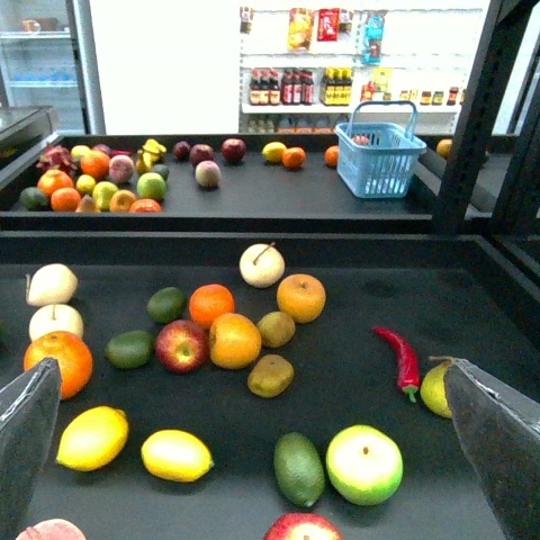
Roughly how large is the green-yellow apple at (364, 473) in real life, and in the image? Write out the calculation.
True span: about 8.6 cm
Endpoints: (364, 425), (364, 504)
Span in the image = 504 - 425 = 79 px
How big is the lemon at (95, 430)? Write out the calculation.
True span: about 7.8 cm
Endpoints: (83, 470), (104, 406)
Span in the image = sqrt((104 - 83)^2 + (470 - 406)^2) = 67 px
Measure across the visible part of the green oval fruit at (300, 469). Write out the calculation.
True span: about 5.6 cm
Endpoints: (275, 475), (322, 464)
Span in the image = sqrt((322 - 275)^2 + (475 - 464)^2) = 48 px
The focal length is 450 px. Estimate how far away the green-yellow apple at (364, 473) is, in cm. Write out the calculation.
Distance from the camera = focal length * true span / span in the image = 450 * 8.6 / 79 = 49.0 cm
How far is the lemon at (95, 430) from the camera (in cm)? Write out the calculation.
Distance from the camera = focal length * true span / span in the image = 450 * 7.8 / 67 = 52.4 cm
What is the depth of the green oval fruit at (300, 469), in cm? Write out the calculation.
Distance from the camera = focal length * true span / span in the image = 450 * 5.6 / 48 = 52.5 cm
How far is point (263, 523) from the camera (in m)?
0.497
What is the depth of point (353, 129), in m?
1.594
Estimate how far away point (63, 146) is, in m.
1.825
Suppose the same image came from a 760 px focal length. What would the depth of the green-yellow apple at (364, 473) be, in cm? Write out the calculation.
Distance from the camera = focal length * true span / span in the image = 760 * 8.6 / 79 = 82.7 cm
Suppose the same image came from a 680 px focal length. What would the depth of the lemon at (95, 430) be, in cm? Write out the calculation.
Distance from the camera = focal length * true span / span in the image = 680 * 7.8 / 67 = 79.2 cm
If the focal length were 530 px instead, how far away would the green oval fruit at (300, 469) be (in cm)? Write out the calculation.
Distance from the camera = focal length * true span / span in the image = 530 * 5.6 / 48 = 61.8 cm
